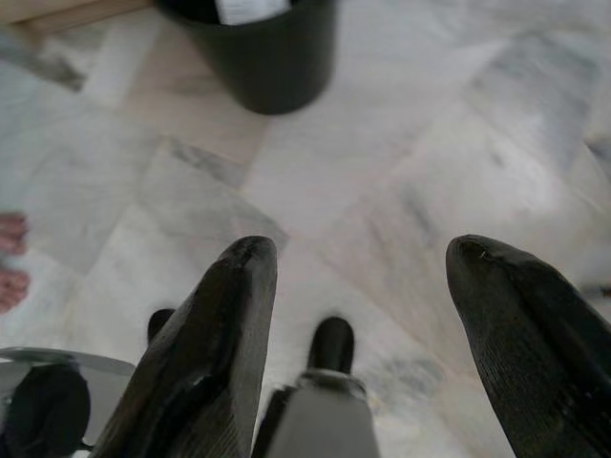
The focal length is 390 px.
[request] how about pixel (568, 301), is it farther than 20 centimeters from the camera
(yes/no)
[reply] No.
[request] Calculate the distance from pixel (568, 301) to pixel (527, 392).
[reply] approx 1.7 centimeters
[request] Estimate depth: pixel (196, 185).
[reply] 77.3 centimeters or so.
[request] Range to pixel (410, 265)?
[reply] Maybe 70.3 centimeters.
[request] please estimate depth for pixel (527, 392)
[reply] Around 6.5 centimeters.
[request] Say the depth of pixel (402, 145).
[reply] Its depth is about 74.1 centimeters.
